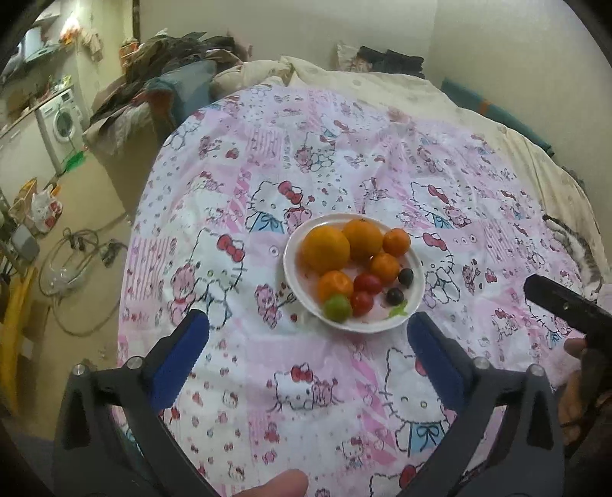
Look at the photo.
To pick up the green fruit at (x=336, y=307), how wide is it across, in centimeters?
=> 3.1 centimeters
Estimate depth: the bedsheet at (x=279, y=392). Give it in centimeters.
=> 20.5 centimeters
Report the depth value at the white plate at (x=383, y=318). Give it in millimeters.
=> 271 millimeters
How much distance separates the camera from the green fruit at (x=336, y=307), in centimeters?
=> 24.6 centimeters
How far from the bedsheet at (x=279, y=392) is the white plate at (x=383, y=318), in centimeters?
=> 15.1 centimeters
